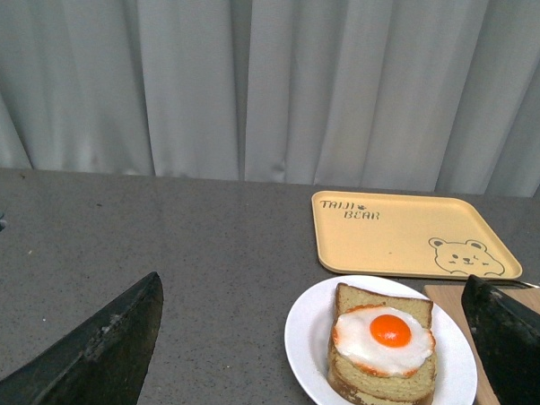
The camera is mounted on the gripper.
Operator: how far left right up down to get on the bread located at x=386, y=394
Give it in inches. A rough figure will do. Leave out the unit. Count left and up as positive.
Robot: [-4, -9]
Operator: how far ahead along the gripper direction is the bread located at x=386, y=394
Give it in inches. A rough figure will do. Leave out the unit.
Robot: 5
